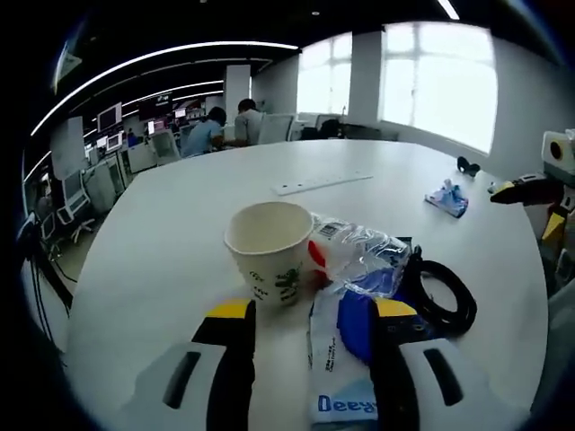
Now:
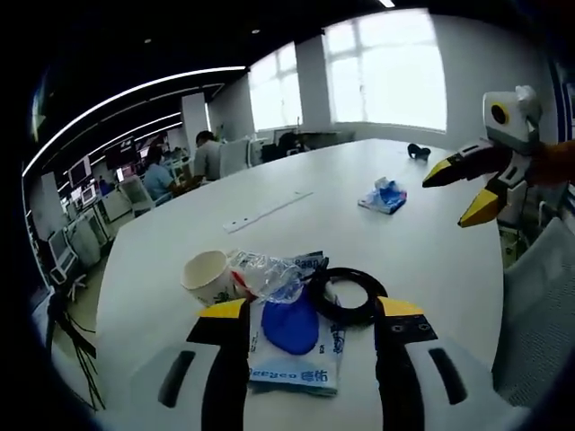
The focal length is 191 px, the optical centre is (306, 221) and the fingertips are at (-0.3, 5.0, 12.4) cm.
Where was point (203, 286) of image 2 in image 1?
[267, 254]
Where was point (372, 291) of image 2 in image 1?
[462, 295]
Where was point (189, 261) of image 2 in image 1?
[238, 213]
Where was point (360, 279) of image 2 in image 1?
[451, 280]
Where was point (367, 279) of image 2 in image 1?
[456, 281]
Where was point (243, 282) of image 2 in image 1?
[320, 258]
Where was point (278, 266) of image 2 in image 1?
[380, 244]
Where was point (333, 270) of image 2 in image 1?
[427, 264]
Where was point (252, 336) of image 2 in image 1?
[326, 344]
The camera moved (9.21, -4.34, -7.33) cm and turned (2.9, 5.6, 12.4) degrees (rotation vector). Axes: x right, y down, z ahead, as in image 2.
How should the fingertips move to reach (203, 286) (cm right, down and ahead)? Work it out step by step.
Match in image 1: (267, 254)
Lens distortion: too large to triangulate
Depth ≈ 19.2 cm
Right of the camera ≈ -12.2 cm
Down from the camera ≈ 7.7 cm
From the fingertips = (right, down, depth) - fingertips = (-12.2, 7.7, 19.2) - (-0.3, 5.0, 12.4) = (-11.9, 2.7, 6.8) cm
Would the fingertips close on that exact spot? no
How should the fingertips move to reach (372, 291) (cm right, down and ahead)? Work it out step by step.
Match in image 1: (462, 295)
Lens distortion: too large to triangulate
Depth ≈ 25.0 cm
Right of the camera ≈ 9.5 cm
Down from the camera ≈ 10.1 cm
From the fingertips = (right, down, depth) - fingertips = (9.5, 10.1, 25.0) - (-0.3, 5.0, 12.4) = (9.8, 5.1, 12.6) cm
Would the fingertips close on that exact spot? no
